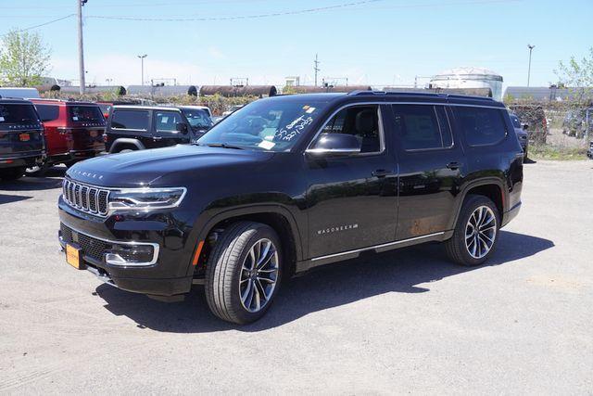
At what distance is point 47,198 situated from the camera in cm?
1088

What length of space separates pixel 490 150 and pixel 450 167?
0.88 m

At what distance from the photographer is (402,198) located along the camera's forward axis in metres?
5.52

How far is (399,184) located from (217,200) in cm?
206

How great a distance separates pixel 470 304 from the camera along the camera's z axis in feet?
17.0

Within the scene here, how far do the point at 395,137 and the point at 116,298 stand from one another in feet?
10.2

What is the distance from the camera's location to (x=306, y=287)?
561cm

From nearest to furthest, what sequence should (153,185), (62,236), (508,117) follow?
(153,185), (62,236), (508,117)

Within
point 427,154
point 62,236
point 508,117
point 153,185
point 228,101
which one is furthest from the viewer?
point 228,101

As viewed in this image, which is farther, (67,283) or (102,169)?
(67,283)

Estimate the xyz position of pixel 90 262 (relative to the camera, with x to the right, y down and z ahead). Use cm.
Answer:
(-162, 51, 434)

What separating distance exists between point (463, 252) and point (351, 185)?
6.71 feet

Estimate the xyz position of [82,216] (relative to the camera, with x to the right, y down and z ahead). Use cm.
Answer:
(-171, 15, 441)

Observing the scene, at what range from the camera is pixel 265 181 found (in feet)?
14.8

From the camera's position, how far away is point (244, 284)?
4.50 m

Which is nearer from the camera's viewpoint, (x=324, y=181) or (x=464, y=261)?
(x=324, y=181)

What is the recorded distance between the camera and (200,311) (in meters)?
4.89

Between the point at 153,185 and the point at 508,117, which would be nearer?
the point at 153,185

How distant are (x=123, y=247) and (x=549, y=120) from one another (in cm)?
2441

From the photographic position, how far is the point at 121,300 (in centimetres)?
506

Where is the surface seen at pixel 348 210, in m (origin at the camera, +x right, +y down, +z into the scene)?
(0.48, 0.12, 5.06)

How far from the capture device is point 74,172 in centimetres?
471

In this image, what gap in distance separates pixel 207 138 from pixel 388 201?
1.92m
